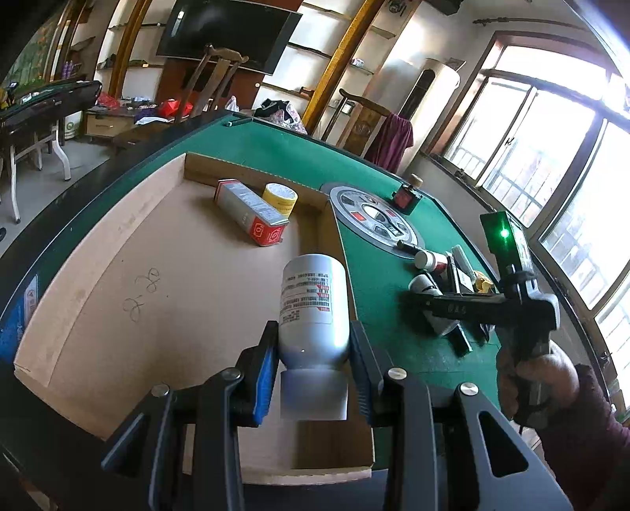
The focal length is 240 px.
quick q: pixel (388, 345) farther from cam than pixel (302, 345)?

Yes.

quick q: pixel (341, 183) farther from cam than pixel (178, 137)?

Yes.

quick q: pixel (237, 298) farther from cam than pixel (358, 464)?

Yes.

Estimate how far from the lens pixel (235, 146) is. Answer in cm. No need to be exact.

About 43 cm.

